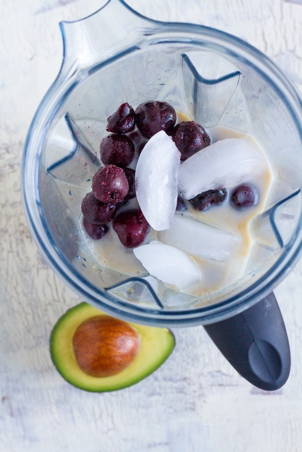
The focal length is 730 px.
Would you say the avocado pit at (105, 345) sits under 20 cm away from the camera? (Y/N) N
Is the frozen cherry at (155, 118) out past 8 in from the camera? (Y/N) Y
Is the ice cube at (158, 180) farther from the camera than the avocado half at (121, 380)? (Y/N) N
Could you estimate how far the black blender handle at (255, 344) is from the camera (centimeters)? 46.3 cm
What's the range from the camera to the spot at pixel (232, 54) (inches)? 17.4 in
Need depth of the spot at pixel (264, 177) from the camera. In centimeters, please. 47.3 cm
